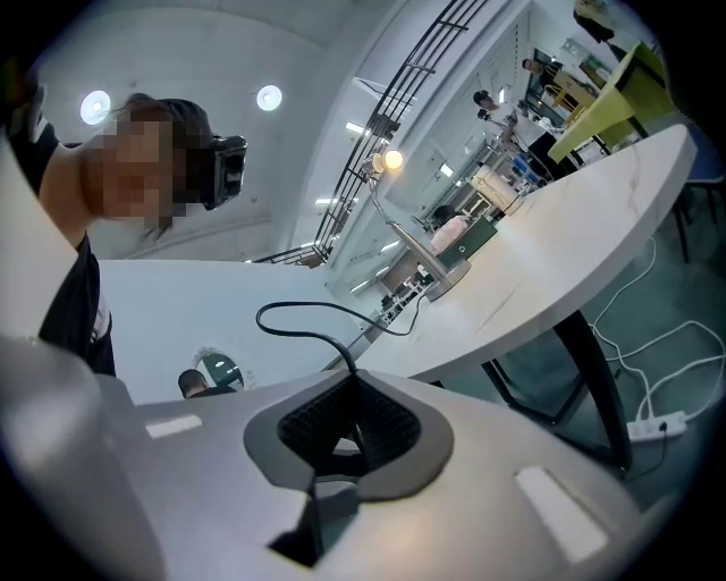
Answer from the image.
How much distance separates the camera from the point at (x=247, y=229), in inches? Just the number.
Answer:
217.1
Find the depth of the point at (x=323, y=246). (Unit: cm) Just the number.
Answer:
548.4
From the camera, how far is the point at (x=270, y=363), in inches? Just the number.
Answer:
62.9
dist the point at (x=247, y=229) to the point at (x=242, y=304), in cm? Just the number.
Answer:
512.5
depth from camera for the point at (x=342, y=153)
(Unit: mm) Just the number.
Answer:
4974
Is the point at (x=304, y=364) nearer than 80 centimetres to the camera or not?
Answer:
Nope.
